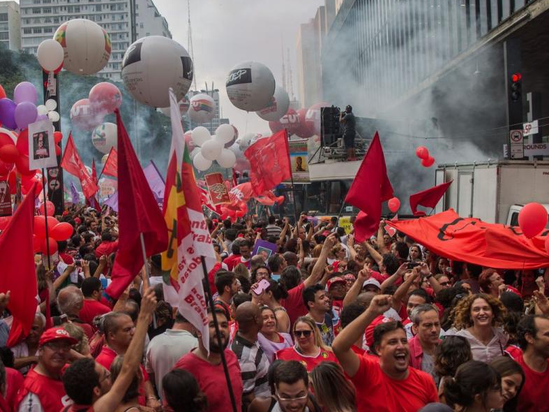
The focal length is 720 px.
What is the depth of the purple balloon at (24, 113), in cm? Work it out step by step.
Endpoints: (25, 101), (25, 128)
Actual size ≈ 27.8 cm
Apparent size = 128 − 101 = 27 px
Depth = focal length × actual size ÷ apparent size = 720 × 27.8 ÷ 27 = 741.3 cm
